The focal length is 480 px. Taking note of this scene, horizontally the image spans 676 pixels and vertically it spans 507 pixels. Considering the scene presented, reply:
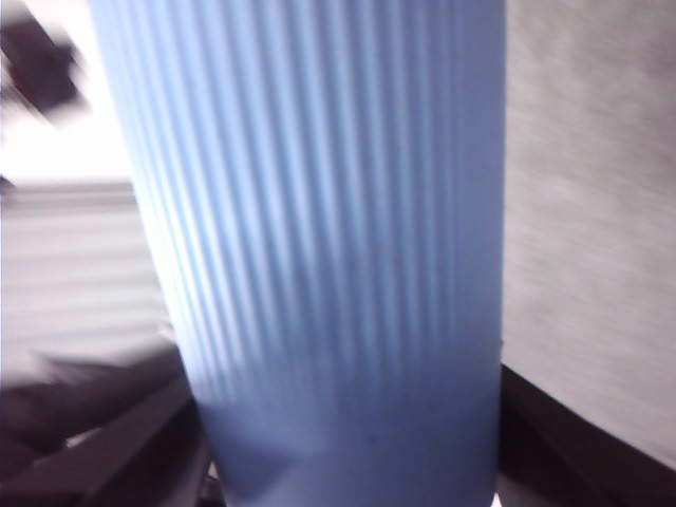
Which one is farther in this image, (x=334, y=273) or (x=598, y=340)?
(x=598, y=340)

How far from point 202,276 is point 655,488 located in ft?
0.238

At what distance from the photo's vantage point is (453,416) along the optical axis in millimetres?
82

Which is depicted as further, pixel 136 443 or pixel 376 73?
pixel 136 443

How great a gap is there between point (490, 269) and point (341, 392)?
31 mm

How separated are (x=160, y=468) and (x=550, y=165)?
238 mm

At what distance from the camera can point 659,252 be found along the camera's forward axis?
7.97 inches

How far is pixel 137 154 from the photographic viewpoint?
0.071 metres

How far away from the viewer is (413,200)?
0.066 metres

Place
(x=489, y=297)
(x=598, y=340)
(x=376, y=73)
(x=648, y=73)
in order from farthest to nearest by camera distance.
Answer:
(x=598, y=340), (x=648, y=73), (x=489, y=297), (x=376, y=73)

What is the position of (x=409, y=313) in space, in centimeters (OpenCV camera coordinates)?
(0.9, 0.9, 7.2)

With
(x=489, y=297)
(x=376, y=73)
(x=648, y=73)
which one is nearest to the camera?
(x=376, y=73)

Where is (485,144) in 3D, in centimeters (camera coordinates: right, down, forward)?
(2.0, -1.6, 7.0)

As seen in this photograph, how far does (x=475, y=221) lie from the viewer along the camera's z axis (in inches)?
2.88

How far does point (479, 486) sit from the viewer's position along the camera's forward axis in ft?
0.303

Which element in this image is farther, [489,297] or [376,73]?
[489,297]

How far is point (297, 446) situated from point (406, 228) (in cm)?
4.0

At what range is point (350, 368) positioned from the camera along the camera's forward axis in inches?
2.86

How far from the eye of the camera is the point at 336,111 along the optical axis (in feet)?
0.200

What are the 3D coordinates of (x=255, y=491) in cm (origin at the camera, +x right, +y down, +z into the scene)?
(-1.6, 4.3, 8.6)

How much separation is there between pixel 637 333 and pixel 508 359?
0.101 metres

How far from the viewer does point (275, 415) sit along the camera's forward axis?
0.078 meters

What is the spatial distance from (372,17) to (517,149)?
0.804 feet
